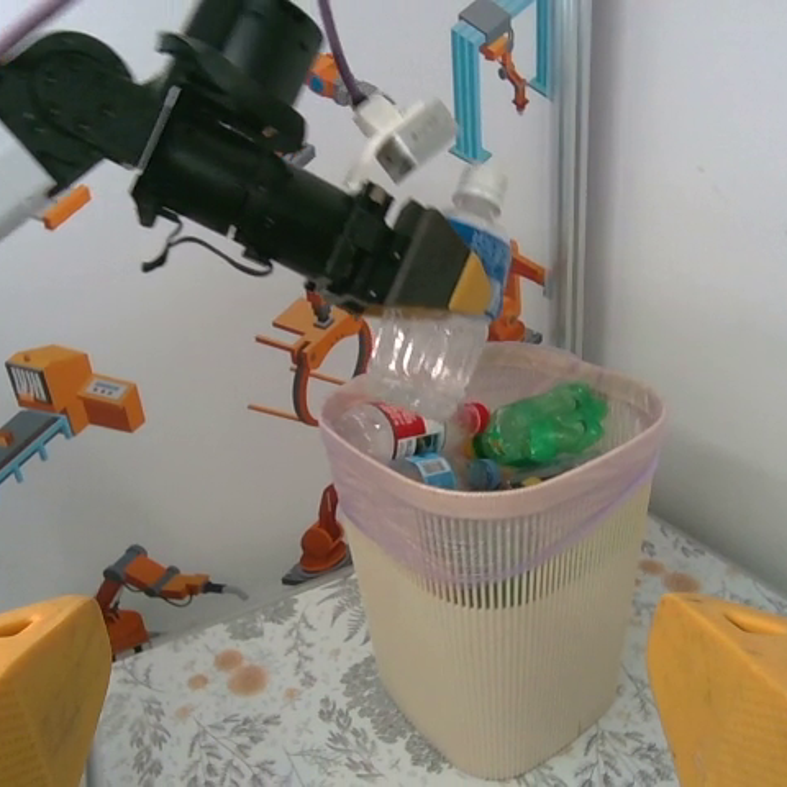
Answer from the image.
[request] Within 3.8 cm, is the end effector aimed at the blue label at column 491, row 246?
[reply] No.
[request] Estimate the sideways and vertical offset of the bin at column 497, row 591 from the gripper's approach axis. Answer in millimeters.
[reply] Right: 84 mm and down: 246 mm.
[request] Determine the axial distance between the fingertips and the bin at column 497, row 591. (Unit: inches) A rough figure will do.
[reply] 11 in.
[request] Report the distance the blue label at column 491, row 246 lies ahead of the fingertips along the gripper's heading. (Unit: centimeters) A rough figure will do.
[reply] 33 cm.
